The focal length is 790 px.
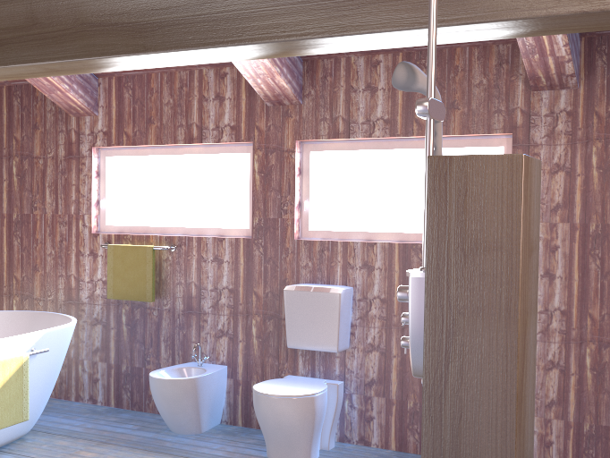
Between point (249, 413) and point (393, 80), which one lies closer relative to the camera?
point (393, 80)

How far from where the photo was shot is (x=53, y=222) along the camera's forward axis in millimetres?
5524

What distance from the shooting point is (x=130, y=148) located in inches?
209

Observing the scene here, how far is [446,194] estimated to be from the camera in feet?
6.99

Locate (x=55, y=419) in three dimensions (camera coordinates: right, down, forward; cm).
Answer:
(-157, 120, 494)

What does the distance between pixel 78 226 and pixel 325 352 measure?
2.00 m

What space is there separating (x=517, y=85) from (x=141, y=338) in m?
2.83

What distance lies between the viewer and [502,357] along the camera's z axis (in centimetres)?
207

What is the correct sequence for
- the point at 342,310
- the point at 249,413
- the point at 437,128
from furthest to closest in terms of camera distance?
the point at 249,413, the point at 342,310, the point at 437,128

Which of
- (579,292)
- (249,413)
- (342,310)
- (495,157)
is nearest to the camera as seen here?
(495,157)

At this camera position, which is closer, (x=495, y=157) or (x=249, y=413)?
(x=495, y=157)

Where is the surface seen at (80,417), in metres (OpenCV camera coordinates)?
(-1.43, 1.20, 5.02)

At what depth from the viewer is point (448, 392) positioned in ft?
6.99

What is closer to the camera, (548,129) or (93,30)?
(93,30)

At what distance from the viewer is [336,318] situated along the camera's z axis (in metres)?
4.37

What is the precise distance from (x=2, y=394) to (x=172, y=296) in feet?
4.43

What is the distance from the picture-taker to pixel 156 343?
16.9ft

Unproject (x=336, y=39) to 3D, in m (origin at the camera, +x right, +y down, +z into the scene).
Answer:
(0.12, -0.72, 3.03)

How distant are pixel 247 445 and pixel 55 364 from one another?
120 cm

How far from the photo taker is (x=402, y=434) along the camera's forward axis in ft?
14.4

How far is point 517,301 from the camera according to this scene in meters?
2.05

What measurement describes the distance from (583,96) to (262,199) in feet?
6.20

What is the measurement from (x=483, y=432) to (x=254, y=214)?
2.89 metres
